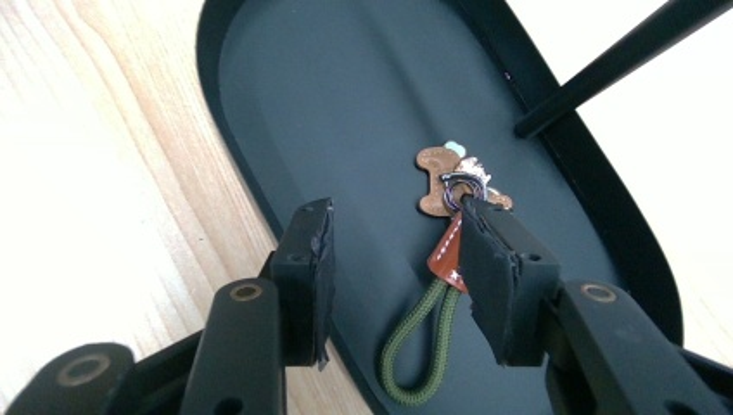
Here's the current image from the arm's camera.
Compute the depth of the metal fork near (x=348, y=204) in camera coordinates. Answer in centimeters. can't see any metal fork
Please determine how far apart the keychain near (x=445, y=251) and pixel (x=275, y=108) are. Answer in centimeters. 11.7 centimeters
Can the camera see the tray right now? yes
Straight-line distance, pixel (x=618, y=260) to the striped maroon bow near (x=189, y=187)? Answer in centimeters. not in the image
